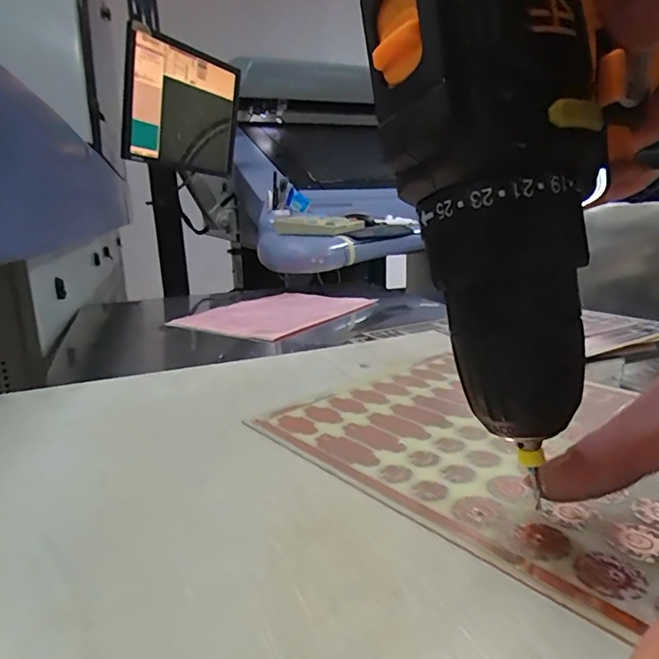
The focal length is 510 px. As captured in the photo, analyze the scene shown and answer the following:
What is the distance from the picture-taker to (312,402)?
0.259m

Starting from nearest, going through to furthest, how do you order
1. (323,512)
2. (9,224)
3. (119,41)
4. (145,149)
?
(323,512)
(9,224)
(145,149)
(119,41)

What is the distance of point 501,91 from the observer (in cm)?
12.4

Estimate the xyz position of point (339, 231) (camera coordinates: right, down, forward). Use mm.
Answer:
(22, -216, 1120)

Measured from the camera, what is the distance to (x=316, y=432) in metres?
0.225

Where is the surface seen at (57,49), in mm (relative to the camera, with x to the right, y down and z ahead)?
(-440, -453, 817)

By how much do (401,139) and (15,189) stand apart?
35.97 inches

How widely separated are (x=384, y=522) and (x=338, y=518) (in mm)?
15

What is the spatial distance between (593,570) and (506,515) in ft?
0.096

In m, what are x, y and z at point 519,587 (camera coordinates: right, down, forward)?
(0.050, 0.068, 0.133)

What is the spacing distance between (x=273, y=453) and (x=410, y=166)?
13.1 centimetres

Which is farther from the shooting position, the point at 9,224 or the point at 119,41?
the point at 119,41

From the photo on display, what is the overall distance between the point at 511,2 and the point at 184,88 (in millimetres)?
1405

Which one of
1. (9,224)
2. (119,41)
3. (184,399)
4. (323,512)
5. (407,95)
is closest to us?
(407,95)

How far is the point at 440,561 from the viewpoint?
0.475ft

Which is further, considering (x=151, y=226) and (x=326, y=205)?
(x=151, y=226)

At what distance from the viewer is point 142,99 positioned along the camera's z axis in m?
1.216

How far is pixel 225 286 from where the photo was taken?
242.1 centimetres

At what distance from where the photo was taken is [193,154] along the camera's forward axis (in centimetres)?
140.4

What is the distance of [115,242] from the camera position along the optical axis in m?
1.934

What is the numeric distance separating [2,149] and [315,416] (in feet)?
2.464

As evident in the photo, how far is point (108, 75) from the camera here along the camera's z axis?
1877 millimetres

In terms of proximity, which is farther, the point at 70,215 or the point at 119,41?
the point at 119,41
